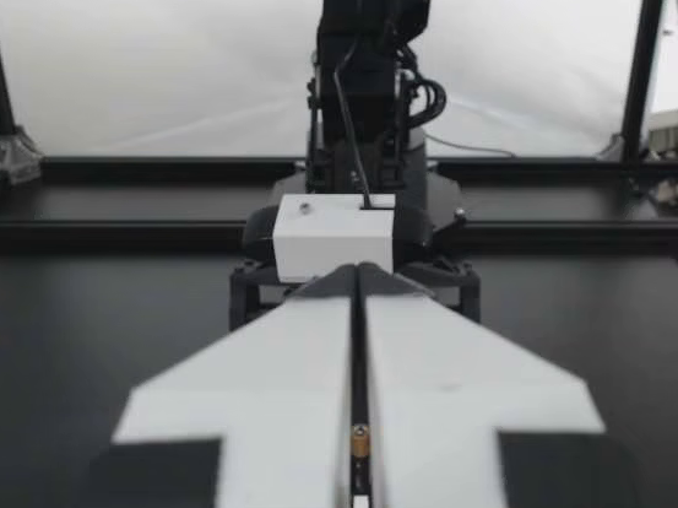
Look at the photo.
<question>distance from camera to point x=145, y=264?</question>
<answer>71.1 cm</answer>
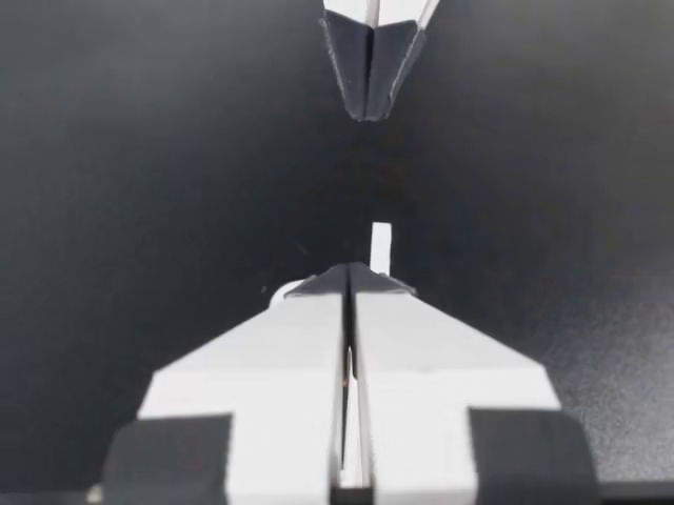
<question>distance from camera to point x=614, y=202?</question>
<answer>33.8 cm</answer>
